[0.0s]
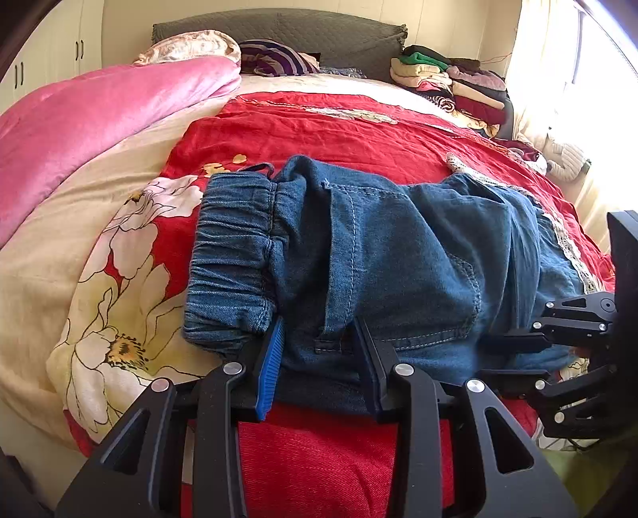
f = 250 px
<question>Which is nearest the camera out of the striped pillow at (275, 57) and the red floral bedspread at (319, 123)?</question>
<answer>The red floral bedspread</answer>
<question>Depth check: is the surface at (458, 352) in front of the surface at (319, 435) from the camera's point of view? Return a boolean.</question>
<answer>False</answer>
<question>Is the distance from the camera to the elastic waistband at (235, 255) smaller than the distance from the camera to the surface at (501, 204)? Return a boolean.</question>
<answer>True</answer>
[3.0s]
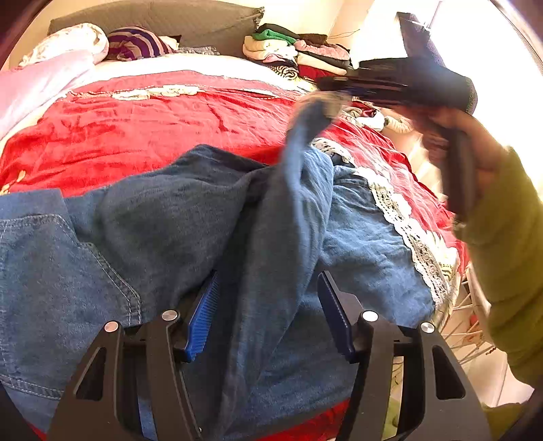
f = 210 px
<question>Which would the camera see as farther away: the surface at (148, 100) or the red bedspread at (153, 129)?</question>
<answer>The surface at (148, 100)</answer>
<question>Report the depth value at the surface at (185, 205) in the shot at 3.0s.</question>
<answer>Roughly 4.2 inches</answer>
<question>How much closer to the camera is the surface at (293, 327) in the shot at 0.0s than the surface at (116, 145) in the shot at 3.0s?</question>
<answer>2.4 inches</answer>
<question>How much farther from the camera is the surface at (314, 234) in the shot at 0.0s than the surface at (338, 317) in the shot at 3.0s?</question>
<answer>1.6 inches</answer>
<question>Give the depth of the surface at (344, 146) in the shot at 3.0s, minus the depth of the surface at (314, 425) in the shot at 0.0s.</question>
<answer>10.5 inches</answer>
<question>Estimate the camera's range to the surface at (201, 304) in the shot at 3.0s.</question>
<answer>Roughly 3.3 inches</answer>
